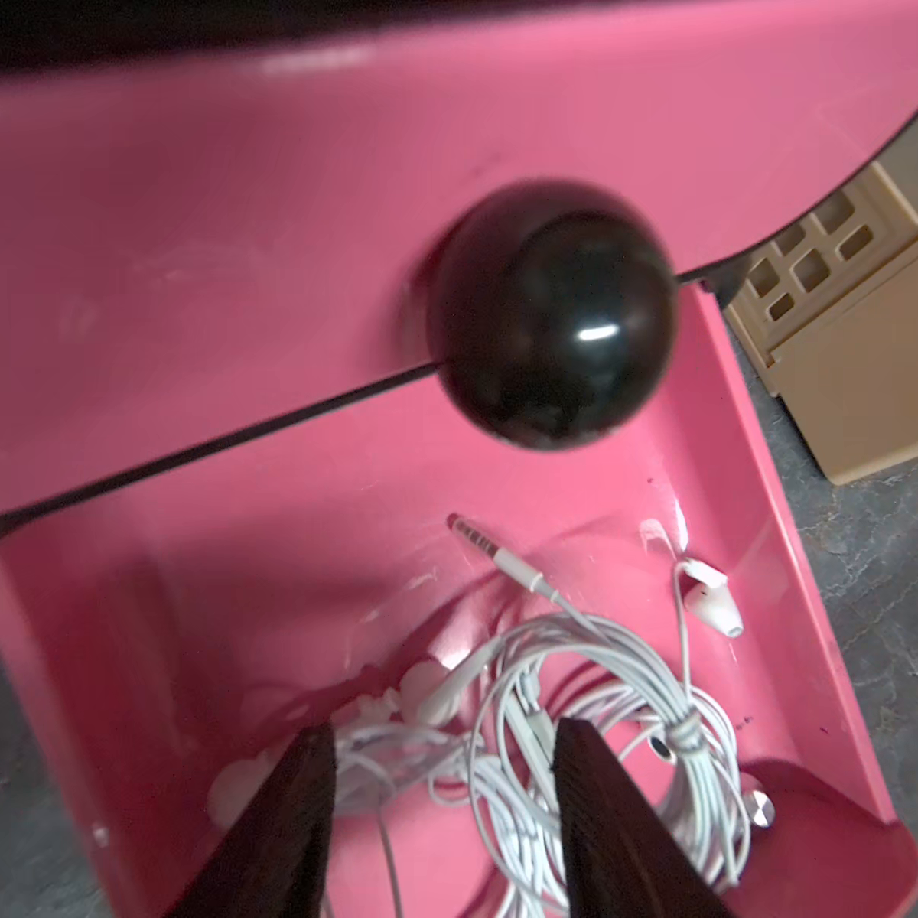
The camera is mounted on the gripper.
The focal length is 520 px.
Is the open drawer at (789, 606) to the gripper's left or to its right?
right
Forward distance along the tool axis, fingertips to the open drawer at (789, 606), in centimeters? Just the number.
5.2
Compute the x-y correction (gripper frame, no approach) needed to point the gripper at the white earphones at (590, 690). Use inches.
right: 1.6, down: 1.4
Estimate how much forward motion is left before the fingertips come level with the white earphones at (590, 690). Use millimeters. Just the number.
41
